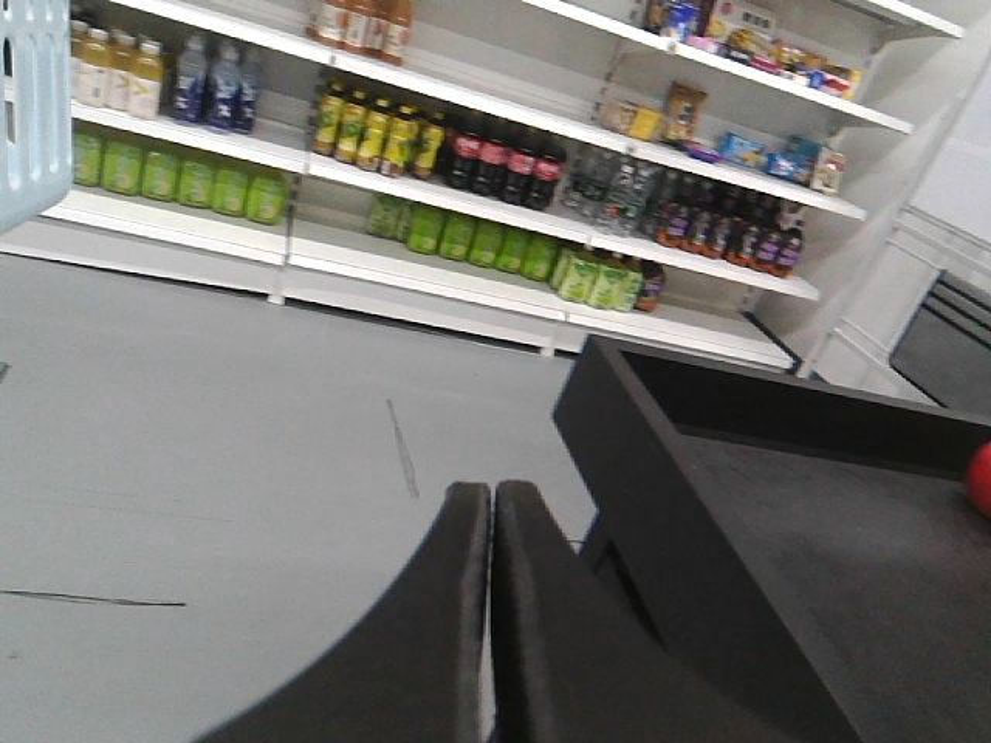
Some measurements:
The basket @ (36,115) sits 38 cm from the camera.
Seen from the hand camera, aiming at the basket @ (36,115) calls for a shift up.
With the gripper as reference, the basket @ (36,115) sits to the left.
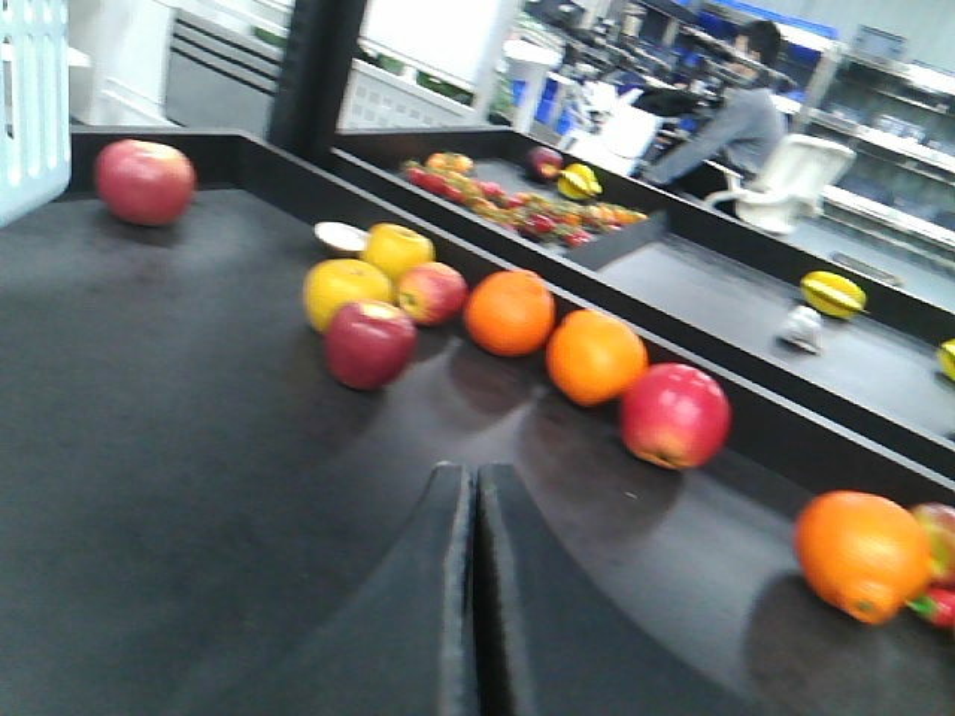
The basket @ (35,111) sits 40 cm from the camera.
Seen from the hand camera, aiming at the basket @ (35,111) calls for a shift up.
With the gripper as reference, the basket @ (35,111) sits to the left.
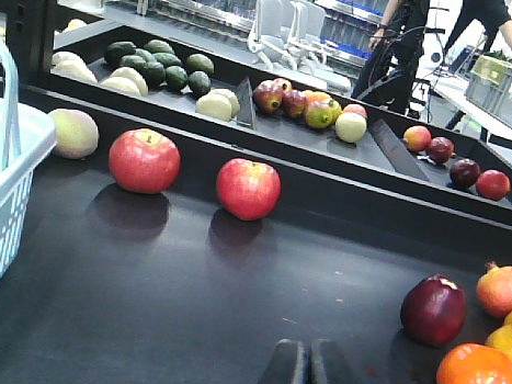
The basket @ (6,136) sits 40 cm from the camera.
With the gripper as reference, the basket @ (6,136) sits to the left.
